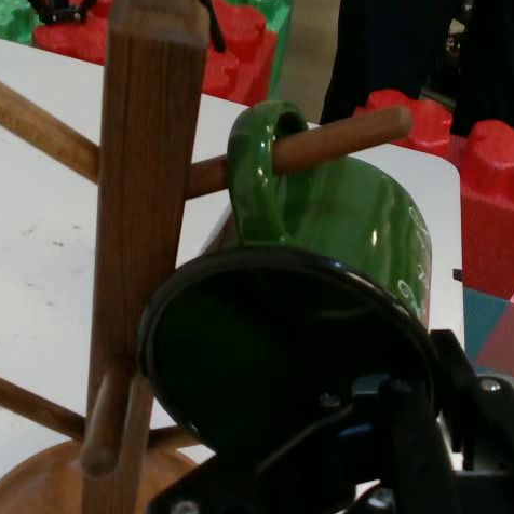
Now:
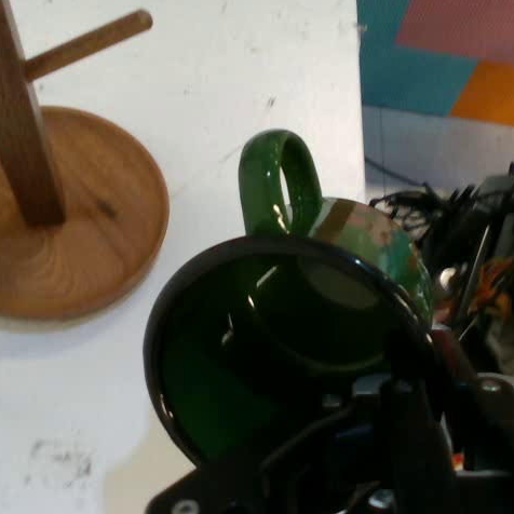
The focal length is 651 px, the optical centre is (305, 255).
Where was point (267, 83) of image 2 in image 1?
hidden
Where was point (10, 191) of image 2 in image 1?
out of view
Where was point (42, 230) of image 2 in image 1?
out of view
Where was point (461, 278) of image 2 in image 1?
out of view
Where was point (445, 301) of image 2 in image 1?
out of view
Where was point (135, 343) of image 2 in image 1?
out of view
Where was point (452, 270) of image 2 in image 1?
out of view
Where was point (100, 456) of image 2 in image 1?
out of view
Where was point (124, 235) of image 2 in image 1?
out of view
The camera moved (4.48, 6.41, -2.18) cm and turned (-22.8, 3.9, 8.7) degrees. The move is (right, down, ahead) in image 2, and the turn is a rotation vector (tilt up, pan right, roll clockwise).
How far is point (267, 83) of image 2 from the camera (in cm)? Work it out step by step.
In image 1: hidden, so can't triangulate
Depth by eye ≈ 48.8 cm
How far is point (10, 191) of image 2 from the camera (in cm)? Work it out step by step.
In image 1: out of view, so can't triangulate
Depth by eye ≈ 41.0 cm
